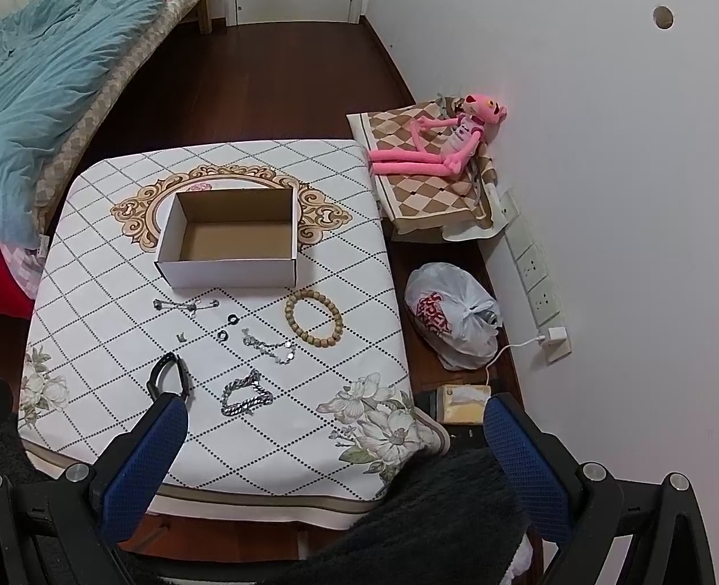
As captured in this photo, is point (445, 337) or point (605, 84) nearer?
point (605, 84)

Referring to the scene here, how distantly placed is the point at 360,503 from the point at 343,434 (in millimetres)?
92

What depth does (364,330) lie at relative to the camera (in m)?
0.46

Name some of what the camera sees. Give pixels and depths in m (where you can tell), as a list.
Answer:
- black band (169,377)
- diamond-pattern cloth (109,317): 0.409 m
- empty white cardboard box (232,240): 0.495 m
- white plastic bag (452,314): 0.795 m
- wooden bead bracelet (312,317)
- charm bracelet (186,303)

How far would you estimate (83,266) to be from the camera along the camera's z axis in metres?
0.44

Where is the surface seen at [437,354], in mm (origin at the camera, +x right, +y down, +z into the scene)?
(204, 161, 902)

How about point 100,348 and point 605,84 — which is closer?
point 100,348

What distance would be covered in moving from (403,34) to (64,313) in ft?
5.66

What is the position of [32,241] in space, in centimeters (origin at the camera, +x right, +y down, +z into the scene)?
(-62.7, -10.1, 45.9)

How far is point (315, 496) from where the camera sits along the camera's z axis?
1.213ft

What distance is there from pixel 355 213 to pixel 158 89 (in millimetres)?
1584

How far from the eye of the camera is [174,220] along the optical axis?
1.449ft

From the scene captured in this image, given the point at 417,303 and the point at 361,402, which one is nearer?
the point at 361,402

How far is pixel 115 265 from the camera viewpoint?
447mm

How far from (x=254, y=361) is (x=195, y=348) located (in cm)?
8.0

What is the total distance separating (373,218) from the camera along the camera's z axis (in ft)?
1.81

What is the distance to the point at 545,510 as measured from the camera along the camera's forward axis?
6.8 cm

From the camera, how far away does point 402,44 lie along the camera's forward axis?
1.41 meters
